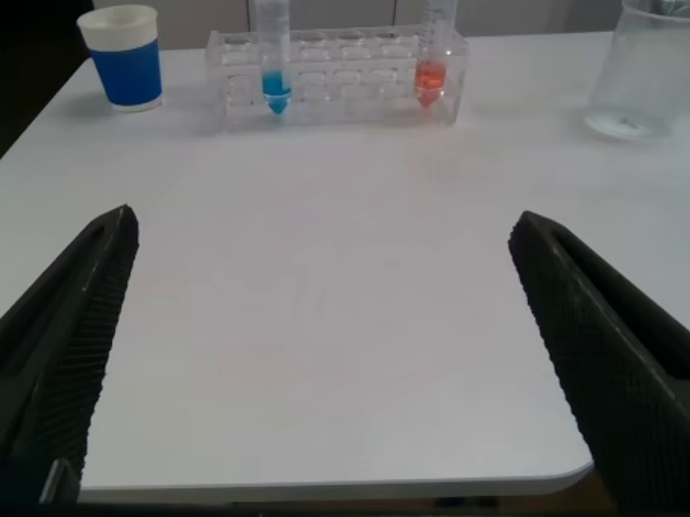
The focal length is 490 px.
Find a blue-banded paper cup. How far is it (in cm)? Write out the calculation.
Position in the image: (120, 31)
Opposite edges: (116, 7), (123, 110)
Apparent size = √((123 - 116)² + (110 - 7)²) = 103 px
Physical size ≈ 10.4 cm
Depth = focal length × physical size / apparent size = 490 × 10.4 / 103 = 49.5 cm
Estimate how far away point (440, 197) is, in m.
0.382
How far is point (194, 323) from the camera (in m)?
0.294
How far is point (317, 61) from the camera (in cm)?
44.9
